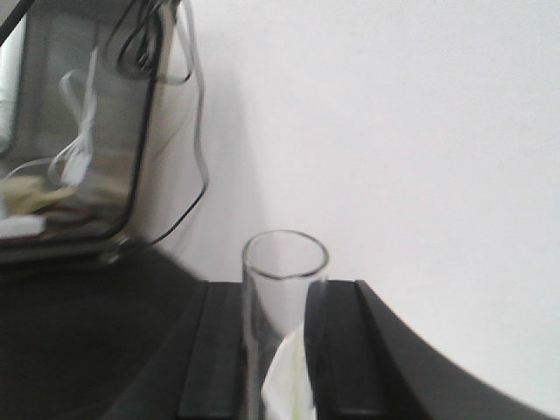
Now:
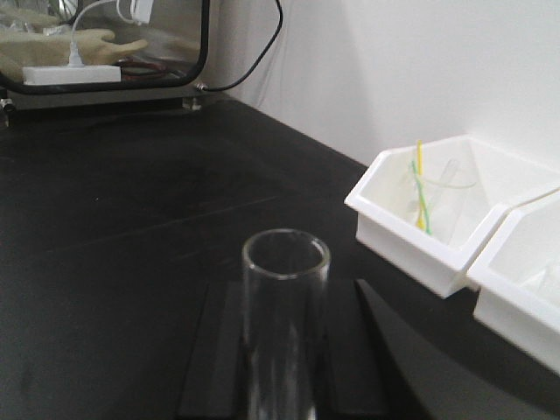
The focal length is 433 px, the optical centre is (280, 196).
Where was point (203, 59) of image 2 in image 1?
[128, 215]
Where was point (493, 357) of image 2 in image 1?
out of view
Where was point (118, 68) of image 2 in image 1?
[41, 219]
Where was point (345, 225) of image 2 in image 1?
hidden
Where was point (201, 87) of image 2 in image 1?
[122, 241]
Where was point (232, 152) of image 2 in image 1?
[145, 315]
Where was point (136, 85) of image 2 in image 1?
[57, 238]
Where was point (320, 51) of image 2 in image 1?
[238, 219]
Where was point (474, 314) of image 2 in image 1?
out of view
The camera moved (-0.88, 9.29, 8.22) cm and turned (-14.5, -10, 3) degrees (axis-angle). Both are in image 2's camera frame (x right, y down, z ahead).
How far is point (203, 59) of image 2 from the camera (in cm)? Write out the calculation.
In image 1: (128, 215)
Lens distortion: small
With the camera's turn undone = (128, 215) rotated by (14.5, 10, -3) degrees = (205, 111)
Parallax in y = 111 − 59 = 52 px
Pixels from centre = 111 − 196 = -85 px
Depth = (focal length × move down − pixels from centre × move ahead) / parallax = (433 × 9.29 − (-85) × 8.22) / 52 = (4022.57 − (-698.7)) / 52 = 4721.27 / 52 = 90.8 cm
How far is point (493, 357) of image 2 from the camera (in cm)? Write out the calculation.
In image 1: out of view, so can't triangulate
Estimated depth ≈ 40.4 cm
